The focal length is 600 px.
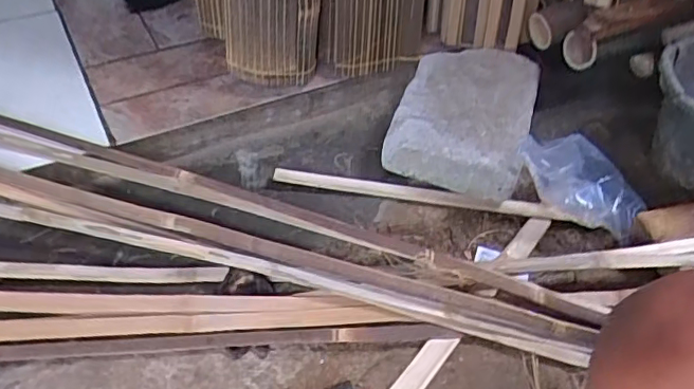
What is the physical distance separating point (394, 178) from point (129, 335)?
0.43 m

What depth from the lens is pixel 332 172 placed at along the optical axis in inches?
35.52

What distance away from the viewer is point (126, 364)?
26.67 inches

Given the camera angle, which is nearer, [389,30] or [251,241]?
[251,241]

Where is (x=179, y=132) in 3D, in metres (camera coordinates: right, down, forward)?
(-0.252, -0.093, 0.894)

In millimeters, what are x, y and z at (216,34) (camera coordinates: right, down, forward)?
(-223, -273, 1017)

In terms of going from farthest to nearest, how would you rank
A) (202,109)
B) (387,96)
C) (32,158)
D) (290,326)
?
(387,96), (202,109), (32,158), (290,326)

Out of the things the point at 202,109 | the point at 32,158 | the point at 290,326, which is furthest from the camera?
the point at 202,109

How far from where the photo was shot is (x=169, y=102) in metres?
0.92

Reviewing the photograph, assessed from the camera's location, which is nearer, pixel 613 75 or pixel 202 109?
pixel 202 109

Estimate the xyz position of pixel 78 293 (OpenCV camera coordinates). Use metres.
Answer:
(-0.323, 0.119, 0.717)

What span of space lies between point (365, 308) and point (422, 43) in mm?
524

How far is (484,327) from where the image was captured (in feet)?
2.36

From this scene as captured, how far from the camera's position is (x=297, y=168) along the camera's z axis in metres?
0.90

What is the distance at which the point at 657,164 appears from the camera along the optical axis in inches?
37.45

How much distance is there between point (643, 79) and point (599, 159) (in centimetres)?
34.9

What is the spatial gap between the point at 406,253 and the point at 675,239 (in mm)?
364

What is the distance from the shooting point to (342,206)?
85.4 cm

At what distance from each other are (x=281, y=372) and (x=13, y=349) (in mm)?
302

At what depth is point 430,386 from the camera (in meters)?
0.68

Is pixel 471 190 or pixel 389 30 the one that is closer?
pixel 471 190

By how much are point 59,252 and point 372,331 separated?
16.28 inches

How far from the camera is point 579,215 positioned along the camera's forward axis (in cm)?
83.9
